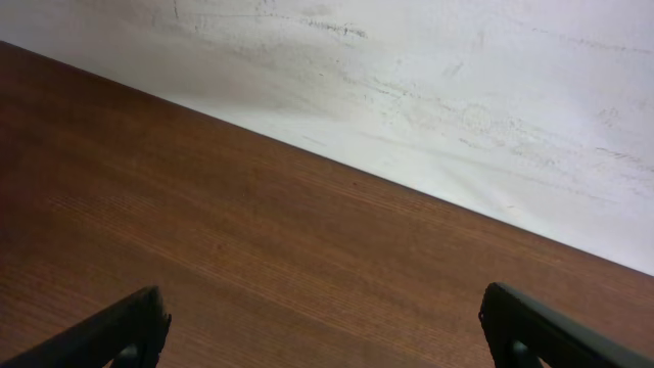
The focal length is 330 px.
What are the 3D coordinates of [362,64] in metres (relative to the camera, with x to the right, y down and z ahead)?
(0.022, -0.077, 0.212)

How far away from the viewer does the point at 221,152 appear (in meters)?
0.346

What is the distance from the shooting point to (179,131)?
35.2 cm

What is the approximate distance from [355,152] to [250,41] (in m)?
0.139

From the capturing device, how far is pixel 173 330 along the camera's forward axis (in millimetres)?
284

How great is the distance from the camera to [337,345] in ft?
0.944

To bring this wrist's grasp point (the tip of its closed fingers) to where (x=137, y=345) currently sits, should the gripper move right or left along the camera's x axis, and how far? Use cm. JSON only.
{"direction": "left", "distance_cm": 4.6}

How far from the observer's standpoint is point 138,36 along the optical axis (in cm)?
27.4

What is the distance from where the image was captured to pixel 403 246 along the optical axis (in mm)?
321

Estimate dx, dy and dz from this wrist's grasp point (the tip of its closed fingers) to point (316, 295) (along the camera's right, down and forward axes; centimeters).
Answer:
(-1.0, 6.7, 20.6)

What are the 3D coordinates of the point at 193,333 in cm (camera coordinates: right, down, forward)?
(-11.6, 12.9, 28.4)

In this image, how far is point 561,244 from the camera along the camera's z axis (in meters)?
0.331

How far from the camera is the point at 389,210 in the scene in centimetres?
33.3

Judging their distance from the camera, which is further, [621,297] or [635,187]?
[621,297]

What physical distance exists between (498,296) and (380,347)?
0.230 m

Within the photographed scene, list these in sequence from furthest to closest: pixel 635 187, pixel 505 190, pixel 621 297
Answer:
pixel 621 297 → pixel 505 190 → pixel 635 187

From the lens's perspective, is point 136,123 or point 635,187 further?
point 136,123

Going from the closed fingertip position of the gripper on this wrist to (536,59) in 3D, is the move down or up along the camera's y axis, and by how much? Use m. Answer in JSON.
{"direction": "up", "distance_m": 0.097}

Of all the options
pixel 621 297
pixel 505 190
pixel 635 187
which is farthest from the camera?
pixel 621 297

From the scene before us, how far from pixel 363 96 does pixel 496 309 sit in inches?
7.15

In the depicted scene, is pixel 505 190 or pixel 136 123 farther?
pixel 136 123

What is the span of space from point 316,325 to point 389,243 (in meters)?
0.101

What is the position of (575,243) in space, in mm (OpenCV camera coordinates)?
(244, 58, 323)

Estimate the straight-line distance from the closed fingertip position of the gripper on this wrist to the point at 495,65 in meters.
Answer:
0.156

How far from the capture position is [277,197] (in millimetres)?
332

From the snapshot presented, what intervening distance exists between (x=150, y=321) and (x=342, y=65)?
0.184 metres

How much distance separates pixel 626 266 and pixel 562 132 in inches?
8.95
